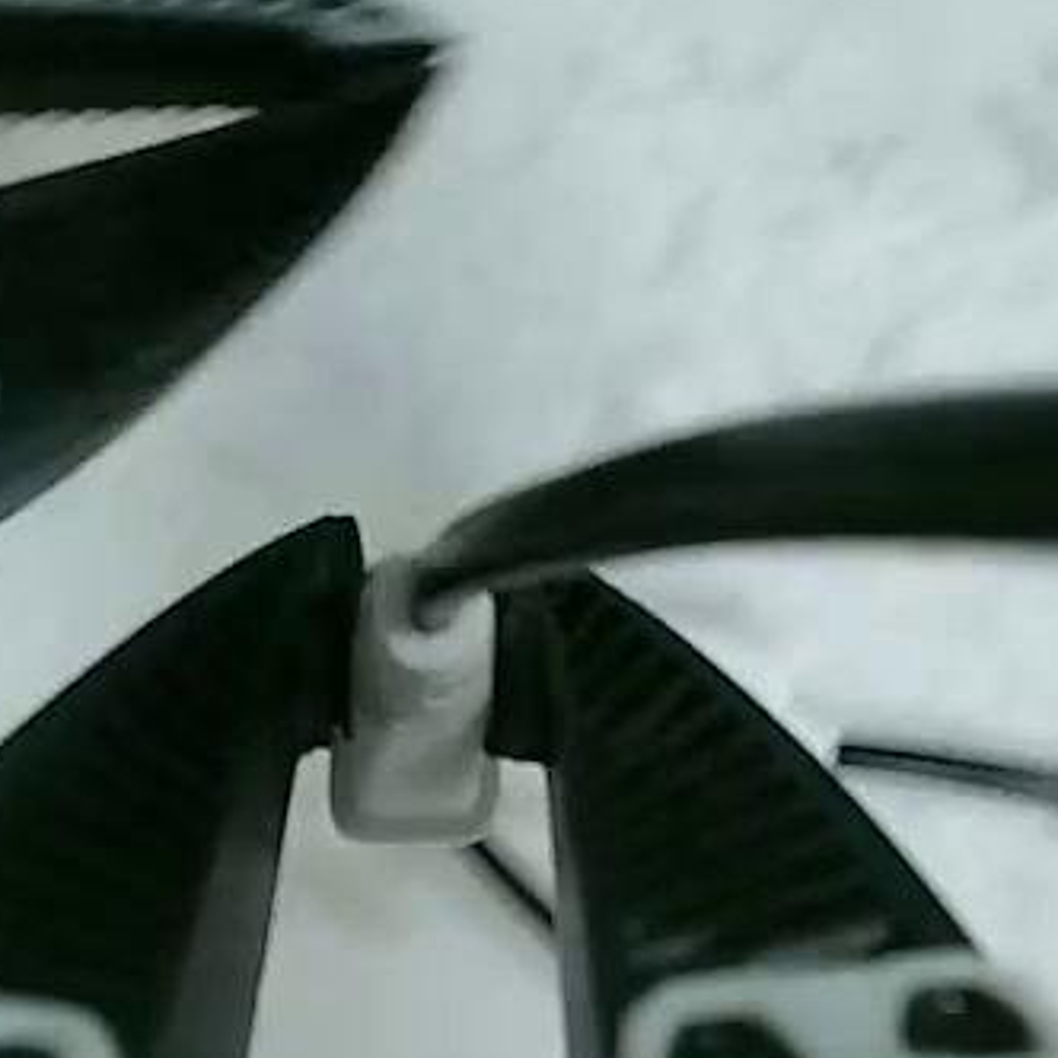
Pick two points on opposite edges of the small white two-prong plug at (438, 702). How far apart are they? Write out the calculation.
Actual size ≈ 1.2 cm
Opposite edges: (352, 702), (492, 702)
Size in pixels = 492 - 352 = 140 px
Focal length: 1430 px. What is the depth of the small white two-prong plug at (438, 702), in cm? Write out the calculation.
Depth = focal length * actual size / size in pixels = 1430 * 1.2 / 140 = 12.3 cm
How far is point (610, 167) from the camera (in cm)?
28.1
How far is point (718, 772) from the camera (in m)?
0.101
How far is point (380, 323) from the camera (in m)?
0.271
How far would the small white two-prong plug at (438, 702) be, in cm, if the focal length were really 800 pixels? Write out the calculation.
Depth = focal length * actual size / size in pixels = 800 * 1.2 / 140 = 6.9 cm
